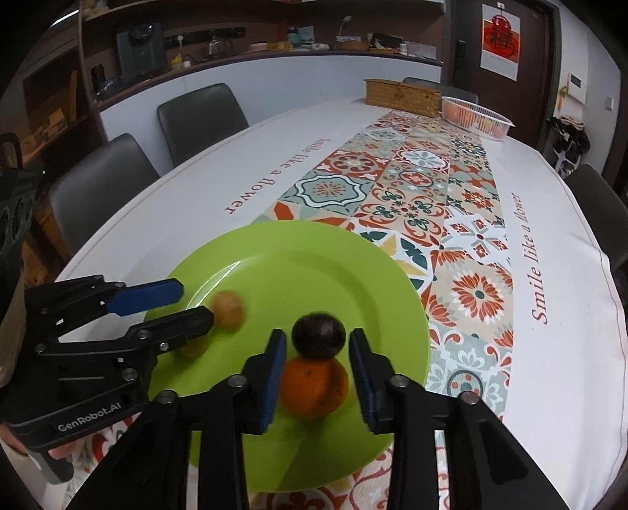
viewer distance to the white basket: 501 mm.
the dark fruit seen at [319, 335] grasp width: 27 mm.
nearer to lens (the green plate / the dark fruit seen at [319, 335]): The dark fruit.
